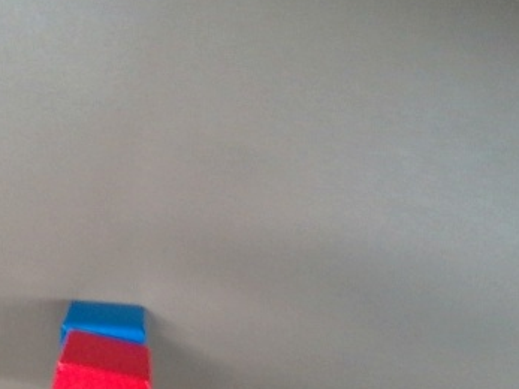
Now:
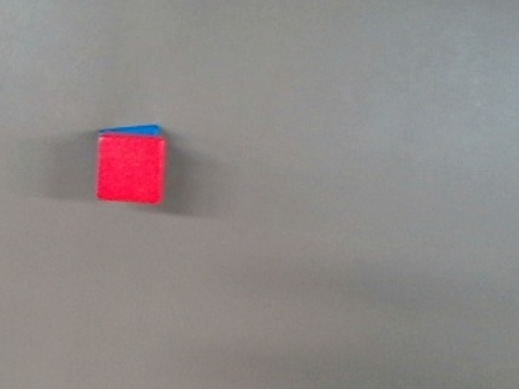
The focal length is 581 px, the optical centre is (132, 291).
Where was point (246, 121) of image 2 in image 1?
[262, 318]
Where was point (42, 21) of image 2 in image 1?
[9, 148]
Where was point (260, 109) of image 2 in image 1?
[284, 307]
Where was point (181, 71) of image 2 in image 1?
[188, 242]
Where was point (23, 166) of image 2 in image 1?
out of view
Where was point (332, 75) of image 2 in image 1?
[385, 280]
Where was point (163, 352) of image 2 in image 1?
out of view
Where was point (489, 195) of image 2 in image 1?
out of view
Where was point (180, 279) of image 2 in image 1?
out of view
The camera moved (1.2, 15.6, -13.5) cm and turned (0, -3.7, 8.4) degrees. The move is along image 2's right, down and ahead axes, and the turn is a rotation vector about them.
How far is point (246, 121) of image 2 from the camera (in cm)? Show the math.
Match in image 1: (262, 318)
Lens distortion: small
With the camera's turn undone = (262, 318) rotated by (0, 3.7, -8.4) degrees = (305, 296)
Disparity in y = 296 - 121 = 175 px
Pixels from centre = 296 - 291 = 5 px
Depth = (focal length · move down - pixels from centre · move ahead) / disparity = (581 · 15.6 - 5 · (-13.5)) / 175 = (9063.6 - (-67.5)) / 175 = 9131.1 / 175 = 52.2 cm
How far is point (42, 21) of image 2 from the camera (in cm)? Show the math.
Match in image 1: (9, 148)
Lens distortion: small
With the camera's turn undone = (9, 148) rotated by (0, 3.7, -8.4) degrees = (28, 166)
Disparity in y = 166 - 21 = 145 px
Pixels from centre = 166 - 291 = -125 px
Depth = (focal length · move down - pixels from centre · move ahead) / disparity = (581 · 15.6 - (-125) · (-13.5)) / 145 = (9063.6 - 1687.5) / 145 = 7376.1 / 145 = 50.9 cm
